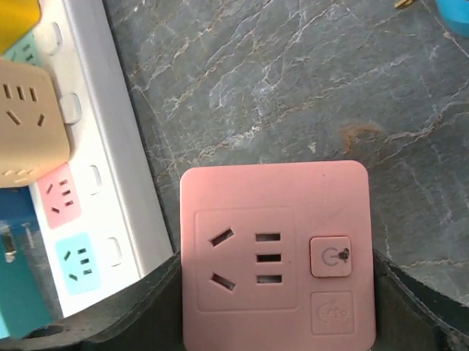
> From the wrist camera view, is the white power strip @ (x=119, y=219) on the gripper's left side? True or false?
true
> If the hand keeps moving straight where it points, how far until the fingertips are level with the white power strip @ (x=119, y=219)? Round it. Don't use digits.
five centimetres
